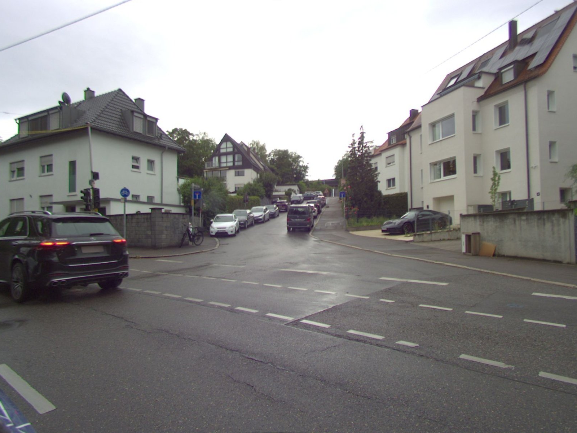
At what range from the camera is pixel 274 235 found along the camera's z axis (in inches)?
1013

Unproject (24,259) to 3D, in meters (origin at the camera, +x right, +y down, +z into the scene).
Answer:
(-4.97, 0.80, 6.65)

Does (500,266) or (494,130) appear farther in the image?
(494,130)

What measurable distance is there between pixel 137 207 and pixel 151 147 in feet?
23.8

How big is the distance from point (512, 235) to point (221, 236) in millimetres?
16939

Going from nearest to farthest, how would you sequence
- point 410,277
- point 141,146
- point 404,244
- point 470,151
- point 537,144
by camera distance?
point 410,277, point 404,244, point 537,144, point 470,151, point 141,146

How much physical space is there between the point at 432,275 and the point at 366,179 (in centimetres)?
2441

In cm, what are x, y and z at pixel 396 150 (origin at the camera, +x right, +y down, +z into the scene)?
(1323, -784, 4438)

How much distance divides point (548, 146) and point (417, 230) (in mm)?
10970

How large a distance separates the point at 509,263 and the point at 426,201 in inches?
747

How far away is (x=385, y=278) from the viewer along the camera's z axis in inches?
338

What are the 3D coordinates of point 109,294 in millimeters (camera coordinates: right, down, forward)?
(-12624, 5385, 25058)

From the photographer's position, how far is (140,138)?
27.4 metres

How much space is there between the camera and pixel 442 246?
53.1 feet

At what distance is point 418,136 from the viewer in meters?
32.1

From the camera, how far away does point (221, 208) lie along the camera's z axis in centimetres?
2933

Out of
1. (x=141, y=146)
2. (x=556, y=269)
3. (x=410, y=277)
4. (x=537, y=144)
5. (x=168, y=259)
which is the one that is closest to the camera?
(x=410, y=277)

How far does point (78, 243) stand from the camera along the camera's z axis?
237 inches

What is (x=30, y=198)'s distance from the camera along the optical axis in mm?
27132

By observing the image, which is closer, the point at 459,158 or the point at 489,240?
the point at 489,240

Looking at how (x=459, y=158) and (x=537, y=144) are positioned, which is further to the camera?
(x=459, y=158)

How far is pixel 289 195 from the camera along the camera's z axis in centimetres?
7727

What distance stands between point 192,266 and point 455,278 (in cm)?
802
